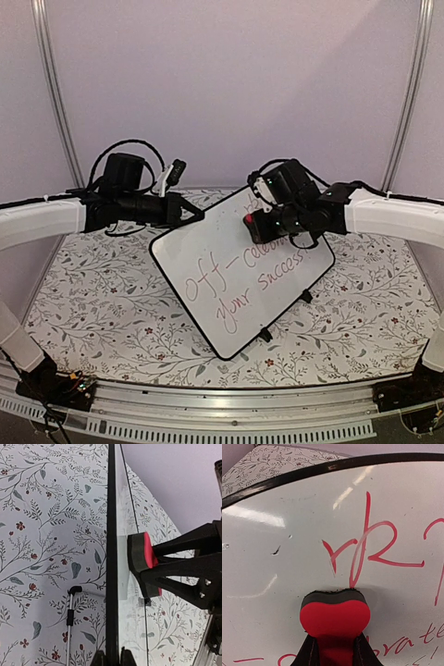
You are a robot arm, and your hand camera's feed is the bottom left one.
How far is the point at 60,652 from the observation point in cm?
27.8

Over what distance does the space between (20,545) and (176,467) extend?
1.885ft

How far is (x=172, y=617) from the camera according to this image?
46.6 centimetres

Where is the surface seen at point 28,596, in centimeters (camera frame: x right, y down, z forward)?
(-12.4, 6.3, 28.9)

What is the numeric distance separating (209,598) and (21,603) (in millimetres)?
247

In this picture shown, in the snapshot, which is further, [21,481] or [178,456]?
[178,456]

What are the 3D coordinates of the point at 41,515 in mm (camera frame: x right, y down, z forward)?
(-131, -74, 369)

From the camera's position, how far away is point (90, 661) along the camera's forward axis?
29.9 centimetres

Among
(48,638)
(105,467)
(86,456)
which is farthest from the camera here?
(105,467)

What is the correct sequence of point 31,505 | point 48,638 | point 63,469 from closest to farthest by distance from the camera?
point 48,638 → point 31,505 → point 63,469

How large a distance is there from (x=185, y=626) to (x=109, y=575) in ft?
1.49

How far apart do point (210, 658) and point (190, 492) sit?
53.6 centimetres

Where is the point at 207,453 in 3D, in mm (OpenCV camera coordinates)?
(312, -329, 564)

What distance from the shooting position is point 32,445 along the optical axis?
0.44 m

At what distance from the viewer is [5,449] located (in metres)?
0.38

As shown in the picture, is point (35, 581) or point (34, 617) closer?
point (34, 617)

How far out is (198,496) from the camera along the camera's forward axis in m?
0.64

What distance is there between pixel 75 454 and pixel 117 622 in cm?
54.9

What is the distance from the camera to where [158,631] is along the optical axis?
41.8 centimetres

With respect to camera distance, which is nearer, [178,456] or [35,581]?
[35,581]

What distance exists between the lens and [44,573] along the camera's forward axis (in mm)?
324

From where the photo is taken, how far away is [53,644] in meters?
0.28

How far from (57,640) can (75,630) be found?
1.43 inches
